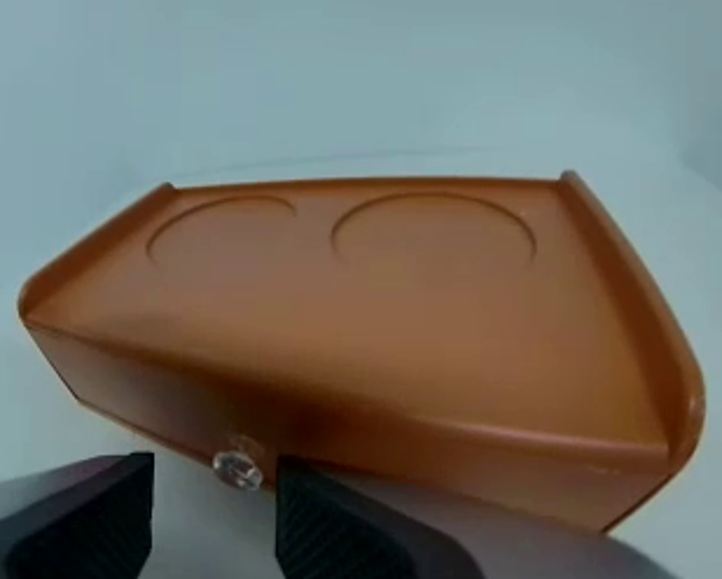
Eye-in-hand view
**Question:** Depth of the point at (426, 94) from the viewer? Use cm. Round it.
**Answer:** The point at (426, 94) sits about 42 centimetres away.

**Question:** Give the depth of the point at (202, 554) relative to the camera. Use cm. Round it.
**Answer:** It's 11 centimetres away.

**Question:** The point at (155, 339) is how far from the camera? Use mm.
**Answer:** I'd say 113 millimetres.

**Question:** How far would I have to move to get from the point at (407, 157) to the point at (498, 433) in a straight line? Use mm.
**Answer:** approx 412 millimetres

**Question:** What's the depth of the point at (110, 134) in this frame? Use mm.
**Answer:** 428 millimetres, roughly.

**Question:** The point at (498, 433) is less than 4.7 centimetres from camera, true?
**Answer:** no

